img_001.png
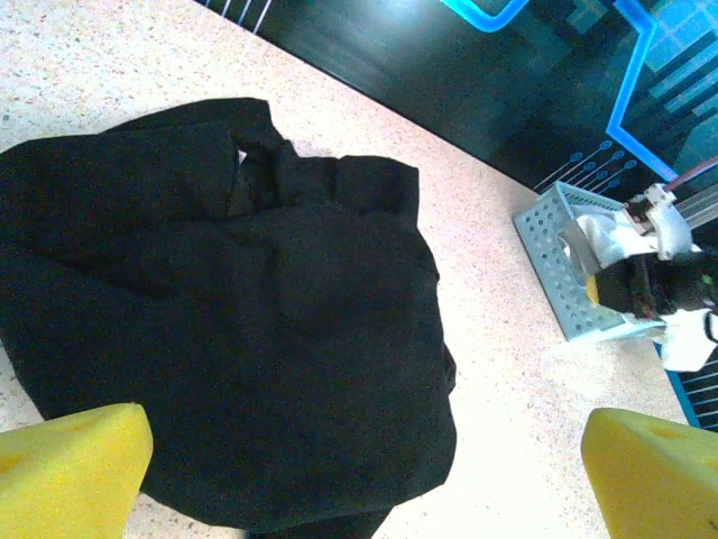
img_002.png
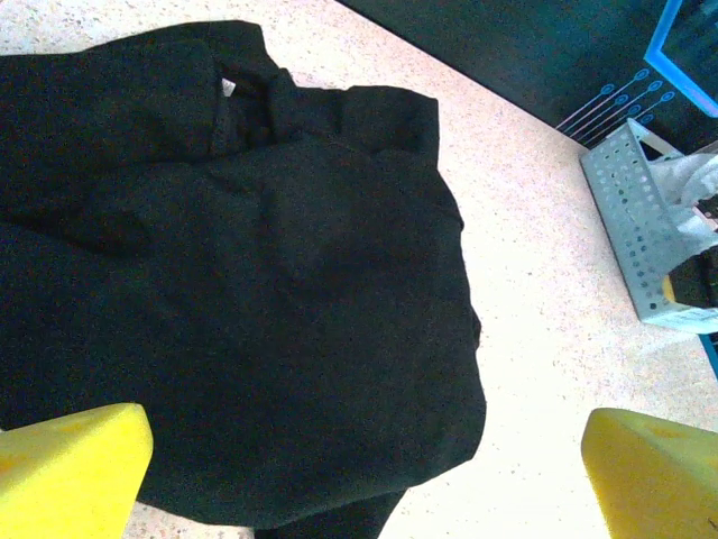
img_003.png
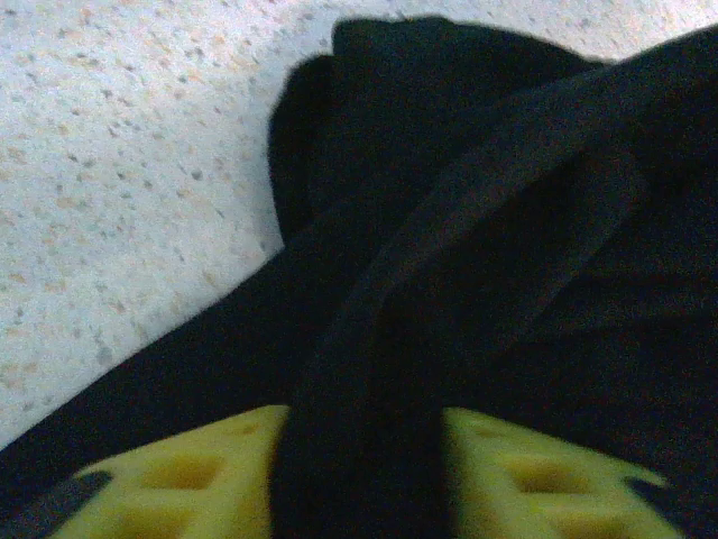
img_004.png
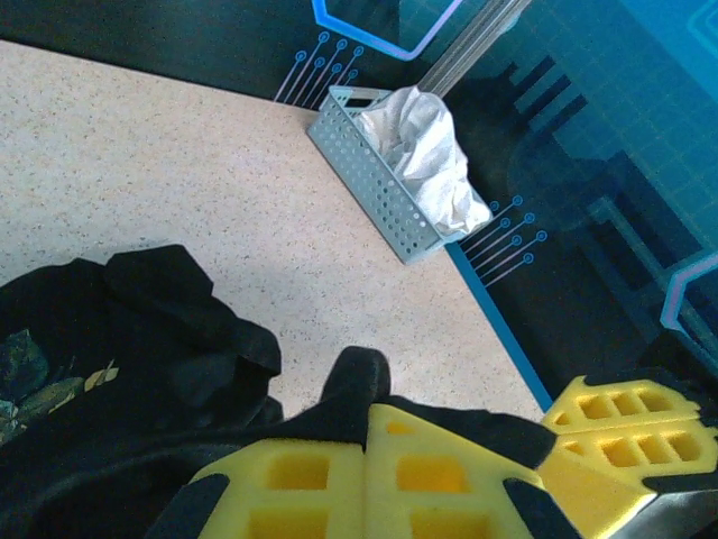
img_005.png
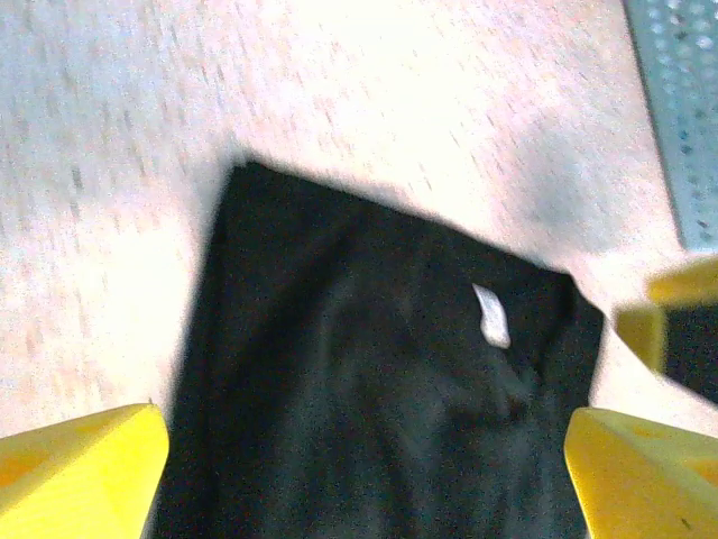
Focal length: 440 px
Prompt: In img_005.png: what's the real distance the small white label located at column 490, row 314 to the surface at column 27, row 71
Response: It's about 23.0 centimetres.

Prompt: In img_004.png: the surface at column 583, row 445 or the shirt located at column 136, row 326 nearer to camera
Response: the surface at column 583, row 445

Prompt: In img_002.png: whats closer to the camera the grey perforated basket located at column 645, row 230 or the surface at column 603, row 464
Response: The surface at column 603, row 464 is nearer.

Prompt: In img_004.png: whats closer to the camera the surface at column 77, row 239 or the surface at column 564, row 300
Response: Closer: the surface at column 77, row 239

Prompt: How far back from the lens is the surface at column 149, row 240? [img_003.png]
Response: 13.7 centimetres.

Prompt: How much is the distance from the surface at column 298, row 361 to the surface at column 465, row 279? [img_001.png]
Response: ~30.5 centimetres

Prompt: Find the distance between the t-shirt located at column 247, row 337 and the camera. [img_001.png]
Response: Looks like 22.3 centimetres.

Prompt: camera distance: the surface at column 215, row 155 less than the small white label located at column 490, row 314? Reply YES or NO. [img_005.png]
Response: YES

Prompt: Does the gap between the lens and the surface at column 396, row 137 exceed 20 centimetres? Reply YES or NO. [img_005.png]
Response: YES

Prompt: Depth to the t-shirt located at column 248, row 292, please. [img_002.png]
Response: I'd say 18.9 centimetres.

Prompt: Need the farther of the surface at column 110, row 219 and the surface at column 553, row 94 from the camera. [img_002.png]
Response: That would be the surface at column 553, row 94.

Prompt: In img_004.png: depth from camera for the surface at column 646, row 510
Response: The surface at column 646, row 510 sits about 14.2 centimetres away.

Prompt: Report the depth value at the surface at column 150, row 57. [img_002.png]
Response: The depth is 19.4 centimetres.

